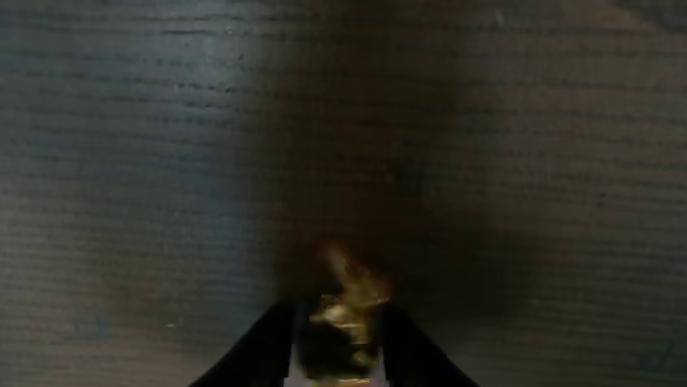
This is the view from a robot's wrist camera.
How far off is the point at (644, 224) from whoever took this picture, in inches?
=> 3.4 in
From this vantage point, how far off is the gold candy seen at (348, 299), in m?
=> 0.086 m
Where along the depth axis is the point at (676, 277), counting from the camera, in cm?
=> 9.2 cm
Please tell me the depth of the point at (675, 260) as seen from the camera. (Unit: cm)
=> 9.0 cm
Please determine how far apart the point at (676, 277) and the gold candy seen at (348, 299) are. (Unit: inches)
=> 3.4 in
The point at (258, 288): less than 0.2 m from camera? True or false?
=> true
